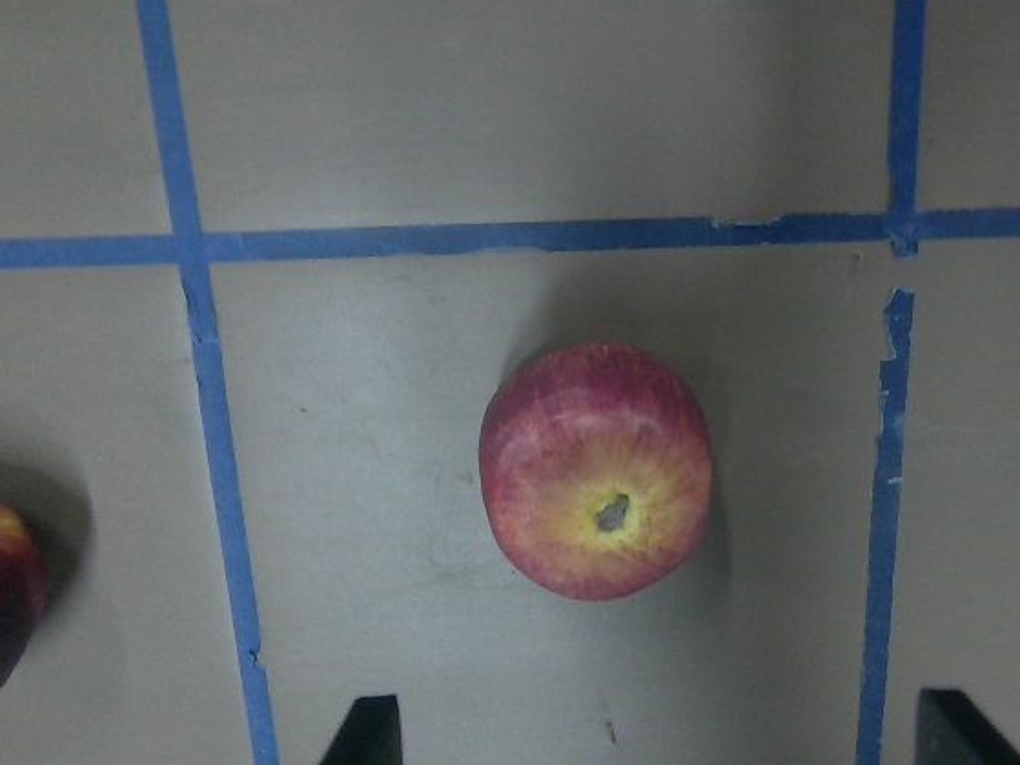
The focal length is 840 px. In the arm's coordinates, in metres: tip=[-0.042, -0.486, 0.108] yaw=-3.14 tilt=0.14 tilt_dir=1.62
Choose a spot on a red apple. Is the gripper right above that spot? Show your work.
Red apple: at (592, 448)
Spot straight below the gripper: (630, 531)
Offset right in the image ≈ -0.011 m
Offset up in the image ≈ 0.026 m
Image right, in the arm's axes = (cos(yaw), sin(yaw)) = (cos(-3.14), sin(-3.14)) = (-1.000, -0.002)
Image up, in the arm's axes = (-sin(yaw), cos(yaw)) = (0.002, -1.000)
Move = offset right · image right + offset up · image up = -0.011 · (-1.000, -0.002) + 0.026 · (0.002, -1.000) = (0.011, -0.026) m
New position = tip + move = (-0.042, -0.486) + (0.011, -0.026) = (-0.031, -0.512) m
Length of the move = √(0.011² + (-0.026)²) = 0.028 m
Lined up (within 0.02 m)? 0.028 ≥ 0.02, so no
